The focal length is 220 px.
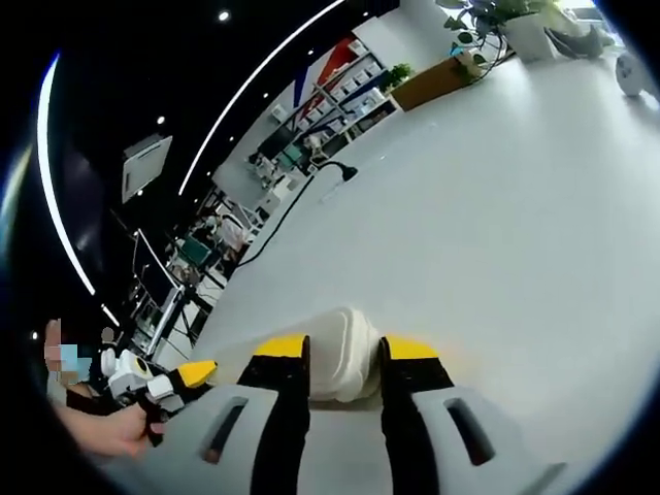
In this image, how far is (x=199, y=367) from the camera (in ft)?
0.55

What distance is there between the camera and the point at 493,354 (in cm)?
7.5

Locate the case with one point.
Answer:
(345, 328)

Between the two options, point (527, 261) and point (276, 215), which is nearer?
point (527, 261)

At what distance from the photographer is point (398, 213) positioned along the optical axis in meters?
0.23

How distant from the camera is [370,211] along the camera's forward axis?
0.28 metres

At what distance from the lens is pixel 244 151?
5.78 meters

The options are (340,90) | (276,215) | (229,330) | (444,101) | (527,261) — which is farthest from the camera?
(340,90)

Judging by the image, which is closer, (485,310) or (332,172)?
(485,310)

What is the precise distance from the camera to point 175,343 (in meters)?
0.77

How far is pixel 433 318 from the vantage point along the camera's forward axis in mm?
116

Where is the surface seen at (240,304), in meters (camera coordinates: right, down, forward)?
(-0.202, 0.128, 0.393)

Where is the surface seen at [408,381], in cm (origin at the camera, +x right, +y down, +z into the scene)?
(2.5, 5.1, 6.5)

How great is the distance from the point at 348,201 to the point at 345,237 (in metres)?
0.11

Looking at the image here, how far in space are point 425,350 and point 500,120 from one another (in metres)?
0.30

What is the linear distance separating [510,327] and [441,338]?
40 mm

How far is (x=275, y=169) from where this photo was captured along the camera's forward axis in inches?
179.27

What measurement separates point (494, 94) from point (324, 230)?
41.8 cm
